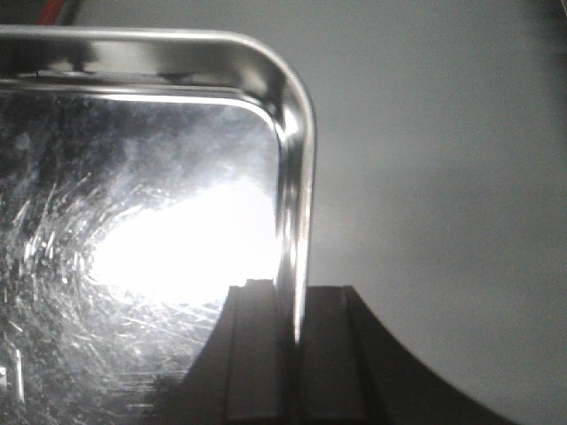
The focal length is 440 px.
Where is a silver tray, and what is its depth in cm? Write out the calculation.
Pixel: (158, 148)
Opposite edges: (157, 30), (157, 391)
Size in the image = 391 − 30 = 361 px
True size ≈ 10.4 cm
Depth = focal length × true size / size in the image = 440 × 10.4 / 361 = 12.7 cm
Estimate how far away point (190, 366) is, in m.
0.128
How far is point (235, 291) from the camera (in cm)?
10.8
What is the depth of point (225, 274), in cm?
13.3
